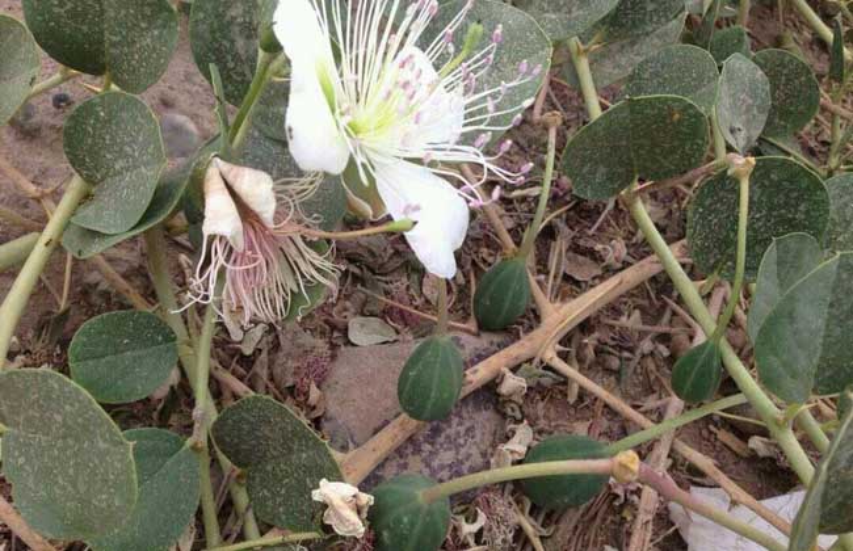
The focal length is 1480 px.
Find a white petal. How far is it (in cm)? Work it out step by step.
Pixel: (425, 211)
Edge pixels: (394, 162), (456, 272)
Span in pixels = sqrt((456 - 394)**2 + (272 - 162)**2) = 126 px
Physical span ~ 3.4 cm
Depth = focal length * physical span / span in pixels = 1480 * 3.4 / 126 = 39.9 cm
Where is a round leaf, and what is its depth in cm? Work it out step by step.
Pixel: (768, 214)
Edge pixels: (689, 244), (822, 183)
Span in pixels = sqrt((822 - 689)**2 + (244 - 183)**2) = 146 px
Physical span ~ 4.4 cm
Depth = focal length * physical span / span in pixels = 1480 * 4.4 / 146 = 44.6 cm
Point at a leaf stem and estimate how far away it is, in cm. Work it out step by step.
Pixel: (189, 362)
Edge pixels: (147, 231), (252, 538)
Span in pixels = sqrt((252 - 147)**2 + (538 - 231)**2) = 324 px
Physical span ~ 9.7 cm
Depth = focal length * physical span / span in pixels = 1480 * 9.7 / 324 = 44.3 cm
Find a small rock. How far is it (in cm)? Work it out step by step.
Pixel: (381, 406)
Edge pixels: (320, 388), (503, 434)
Span in pixels = sqrt((503 - 320)**2 + (434 - 388)**2) = 189 px
Physical span ~ 6.0 cm
Depth = focal length * physical span / span in pixels = 1480 * 6.0 / 189 = 47.0 cm
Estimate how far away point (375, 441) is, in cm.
45.2
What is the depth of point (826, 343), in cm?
40.3
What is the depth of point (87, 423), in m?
0.35
